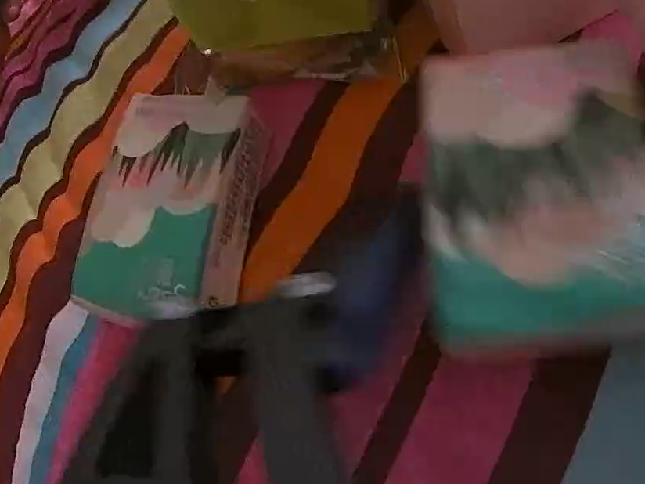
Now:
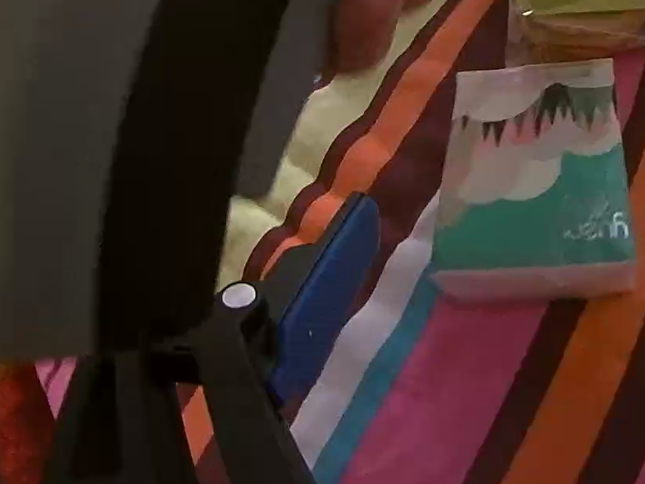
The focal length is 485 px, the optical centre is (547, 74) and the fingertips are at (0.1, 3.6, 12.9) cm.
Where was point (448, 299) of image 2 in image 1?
[106, 320]
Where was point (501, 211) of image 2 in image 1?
[109, 253]
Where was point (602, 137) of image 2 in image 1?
[197, 194]
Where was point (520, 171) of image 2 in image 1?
[127, 217]
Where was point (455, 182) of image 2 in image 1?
[95, 213]
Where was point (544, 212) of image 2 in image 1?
[130, 266]
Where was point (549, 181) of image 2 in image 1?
[140, 234]
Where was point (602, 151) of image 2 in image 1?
[190, 211]
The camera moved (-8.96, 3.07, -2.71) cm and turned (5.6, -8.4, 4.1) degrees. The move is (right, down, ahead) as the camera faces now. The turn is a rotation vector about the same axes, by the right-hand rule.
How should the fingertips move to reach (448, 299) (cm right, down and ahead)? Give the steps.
Same point in image 1: (106, 320)
Lens distortion: too large to triangulate
Depth by eye ≈ 12.5 cm
Right of the camera ≈ -2.8 cm
Down from the camera ≈ 6.4 cm
From the fingertips = (right, down, depth) − fingertips = (-2.8, 6.4, 12.5) − (0.1, 3.6, 12.9) = (-2.9, 2.8, -0.4) cm
Between the fingers? no
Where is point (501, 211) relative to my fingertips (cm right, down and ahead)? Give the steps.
Same point in image 1: (109, 253)
Lens distortion: too large to triangulate
Depth by eye ≈ 12.6 cm
Right of the camera = (x − centre x) × depth ÷ focal length = (501 − 547) × 12.6 ÷ 485 = -1.2 cm
Down from the camera = (y − centre y) × depth ÷ focal length = (211 − 74) × 12.6 ÷ 485 = 3.6 cm
From the fingertips = (right, down, depth) − fingertips = (-1.2, 3.6, 12.6) − (0.1, 3.6, 12.9) = (-1.3, 0.0, -0.3) cm
Between the fingers? yes
